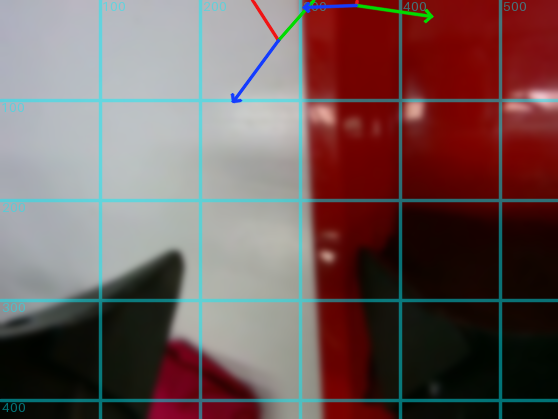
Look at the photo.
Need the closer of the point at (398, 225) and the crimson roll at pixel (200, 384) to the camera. the point at (398, 225)
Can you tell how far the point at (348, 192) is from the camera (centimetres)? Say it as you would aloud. fourteen centimetres
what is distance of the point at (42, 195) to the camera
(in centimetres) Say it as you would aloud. thirty-five centimetres
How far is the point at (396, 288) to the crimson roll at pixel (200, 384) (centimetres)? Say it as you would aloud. twenty-three centimetres
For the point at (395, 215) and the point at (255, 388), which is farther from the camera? the point at (255, 388)
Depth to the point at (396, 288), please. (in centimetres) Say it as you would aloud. ten centimetres
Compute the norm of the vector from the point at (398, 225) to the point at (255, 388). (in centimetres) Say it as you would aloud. twenty centimetres
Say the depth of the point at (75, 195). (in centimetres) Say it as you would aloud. thirty-three centimetres
